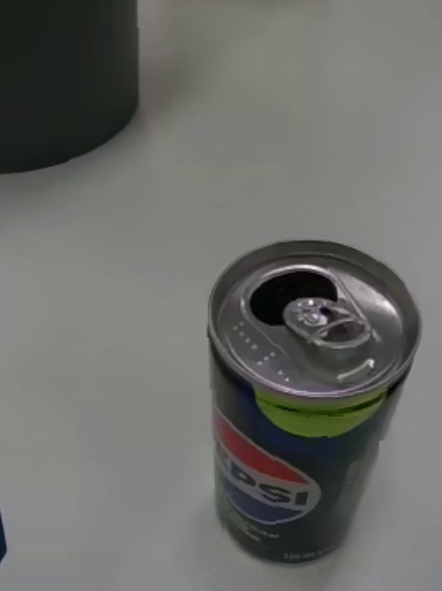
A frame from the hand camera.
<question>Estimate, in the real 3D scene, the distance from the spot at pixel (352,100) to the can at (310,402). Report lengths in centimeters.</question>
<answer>32.5 centimetres</answer>
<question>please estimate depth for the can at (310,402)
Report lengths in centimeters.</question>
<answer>14.4 centimetres</answer>
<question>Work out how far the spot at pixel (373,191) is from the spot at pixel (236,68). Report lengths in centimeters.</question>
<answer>15.5 centimetres</answer>
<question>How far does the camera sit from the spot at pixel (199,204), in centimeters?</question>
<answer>35.3 centimetres</answer>
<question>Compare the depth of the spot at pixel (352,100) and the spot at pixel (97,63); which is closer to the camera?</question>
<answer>The spot at pixel (97,63)</answer>
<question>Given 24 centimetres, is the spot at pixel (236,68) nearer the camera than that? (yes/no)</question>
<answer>No</answer>
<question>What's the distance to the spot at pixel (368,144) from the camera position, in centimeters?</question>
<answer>39.0 centimetres</answer>
